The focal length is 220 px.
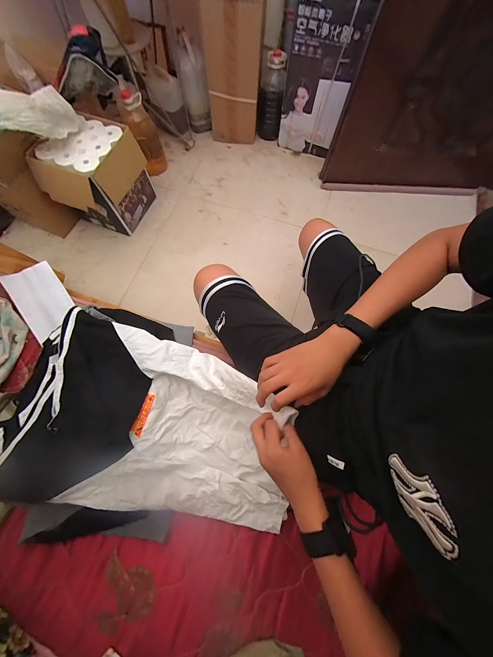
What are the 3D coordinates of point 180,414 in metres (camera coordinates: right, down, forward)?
(-0.147, 0.192, 0.503)

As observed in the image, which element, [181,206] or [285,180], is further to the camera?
[285,180]

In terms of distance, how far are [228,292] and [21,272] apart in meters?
0.583

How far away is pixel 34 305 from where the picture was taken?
0.589m

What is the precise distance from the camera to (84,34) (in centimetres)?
74.1

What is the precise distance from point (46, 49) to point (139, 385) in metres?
1.647

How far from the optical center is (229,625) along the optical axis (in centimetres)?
43.2

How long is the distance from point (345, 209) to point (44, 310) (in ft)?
5.091

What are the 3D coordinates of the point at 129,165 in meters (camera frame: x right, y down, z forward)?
(-0.539, -0.752, 1.037)

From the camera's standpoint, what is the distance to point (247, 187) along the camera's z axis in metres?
1.348

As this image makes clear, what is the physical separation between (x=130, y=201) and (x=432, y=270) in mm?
1254

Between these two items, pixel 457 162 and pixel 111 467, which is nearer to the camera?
pixel 111 467

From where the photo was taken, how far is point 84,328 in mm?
482

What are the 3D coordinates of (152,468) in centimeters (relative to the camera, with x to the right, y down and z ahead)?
(-18.5, 27.7, 44.3)

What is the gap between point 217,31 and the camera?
105.0 cm

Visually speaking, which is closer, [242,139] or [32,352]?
[32,352]

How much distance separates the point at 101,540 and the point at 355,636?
0.476m

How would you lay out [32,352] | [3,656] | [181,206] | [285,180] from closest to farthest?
[3,656]
[32,352]
[181,206]
[285,180]

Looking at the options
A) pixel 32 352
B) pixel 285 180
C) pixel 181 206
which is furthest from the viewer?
pixel 285 180

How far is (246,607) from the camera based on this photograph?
1.434 ft

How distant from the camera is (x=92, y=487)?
0.394 m

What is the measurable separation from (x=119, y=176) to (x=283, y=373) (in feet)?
3.832

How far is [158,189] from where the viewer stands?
4.210 feet
